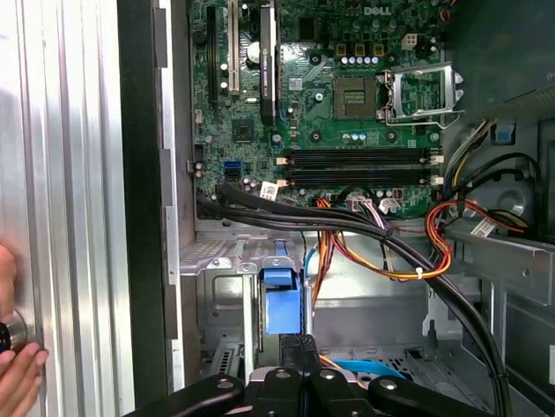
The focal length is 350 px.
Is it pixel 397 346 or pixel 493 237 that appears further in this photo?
pixel 397 346

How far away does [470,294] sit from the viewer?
14.04 inches

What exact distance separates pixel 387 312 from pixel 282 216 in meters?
0.18

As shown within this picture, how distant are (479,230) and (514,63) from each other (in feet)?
0.45

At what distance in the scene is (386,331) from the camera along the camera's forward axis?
1.216 feet

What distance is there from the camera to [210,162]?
0.34m

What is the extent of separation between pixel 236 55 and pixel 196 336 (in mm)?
271

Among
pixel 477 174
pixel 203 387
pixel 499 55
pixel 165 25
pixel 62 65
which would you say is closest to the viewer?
pixel 203 387

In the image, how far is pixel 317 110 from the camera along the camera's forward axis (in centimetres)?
34.2

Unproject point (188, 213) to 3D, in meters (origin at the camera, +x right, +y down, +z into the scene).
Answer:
(-0.084, 0.005, 0.327)

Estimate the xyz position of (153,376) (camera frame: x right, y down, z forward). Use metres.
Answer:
(-0.069, 0.094, 0.192)

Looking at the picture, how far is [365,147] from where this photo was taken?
0.34 m

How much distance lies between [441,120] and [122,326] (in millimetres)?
388

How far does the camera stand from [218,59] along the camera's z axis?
333 mm

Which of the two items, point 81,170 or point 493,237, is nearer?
point 493,237

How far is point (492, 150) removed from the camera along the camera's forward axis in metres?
0.35

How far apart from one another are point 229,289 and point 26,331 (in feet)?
0.73

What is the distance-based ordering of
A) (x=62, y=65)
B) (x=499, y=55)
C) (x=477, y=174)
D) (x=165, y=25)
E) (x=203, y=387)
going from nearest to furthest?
(x=203, y=387)
(x=165, y=25)
(x=499, y=55)
(x=477, y=174)
(x=62, y=65)

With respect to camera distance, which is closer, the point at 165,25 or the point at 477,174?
the point at 165,25

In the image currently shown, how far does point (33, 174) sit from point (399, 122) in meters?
0.38

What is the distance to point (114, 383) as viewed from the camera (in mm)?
370

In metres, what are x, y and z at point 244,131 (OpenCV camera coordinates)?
(-0.032, -0.074, 0.340)

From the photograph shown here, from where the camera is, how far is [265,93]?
0.27 meters
